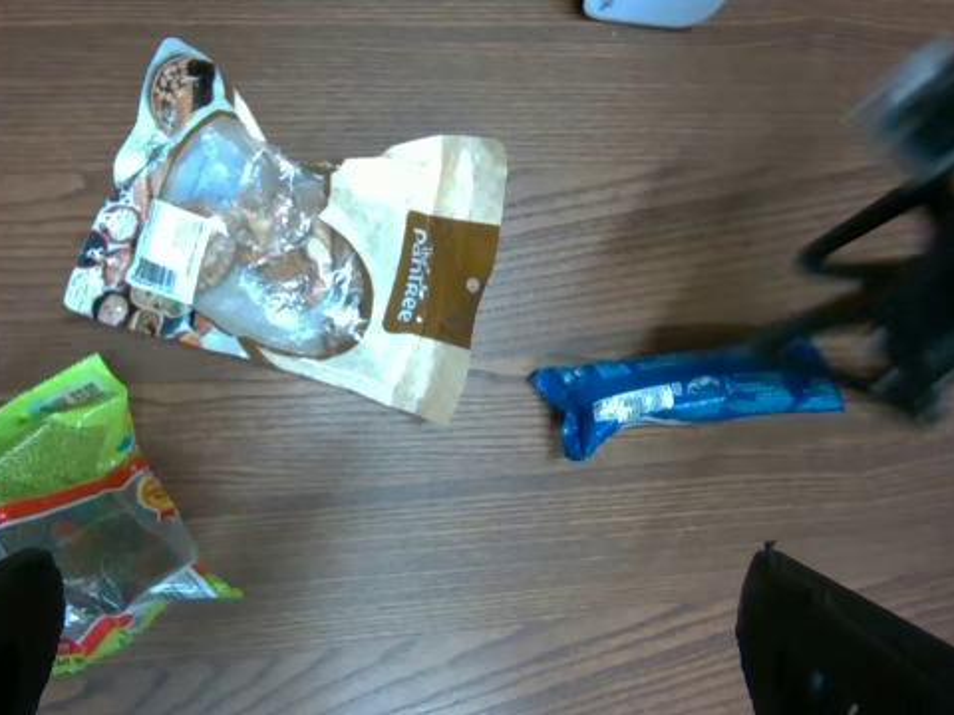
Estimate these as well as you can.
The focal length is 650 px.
Given the packet located at [688, 388] and the snack bag located at [267, 259], the closer one to the gripper is the snack bag.
Along where the gripper points, the separation between its tips and the white barcode label located at [179, 229] is 26.5 cm.
In the photo, the white barcode label located at [179, 229] is found to the left of the gripper.
